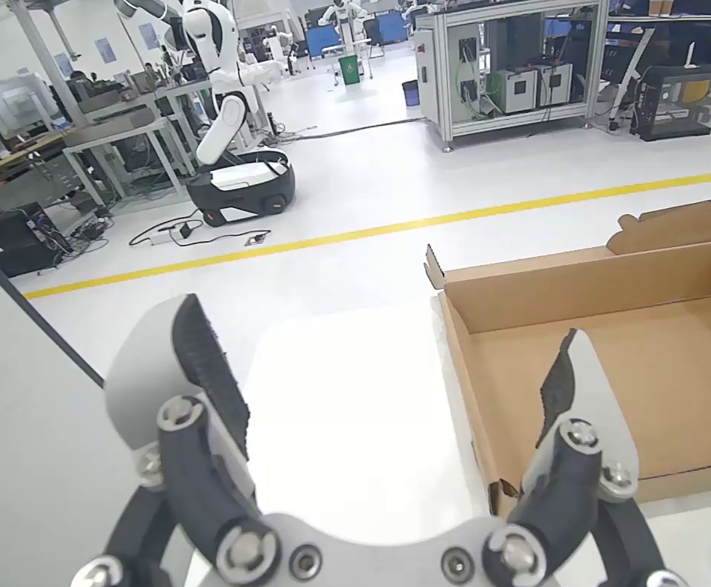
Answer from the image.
Query: Depth check: which is nearer the camera, pixel (294, 64) or pixel (365, 366)?
Result: Pixel (365, 366), by the look of it.
Query: Depth check: which is nearer the camera, pixel (581, 233) or pixel (218, 464)?
Result: Pixel (218, 464), by the look of it.
Query: Depth check: which is nearer the camera, pixel (313, 258) or pixel (609, 526)?
Result: Pixel (609, 526), by the look of it.
Query: Pixel (250, 530): more than 1 inch from the lens or not? Yes or no?
Result: yes
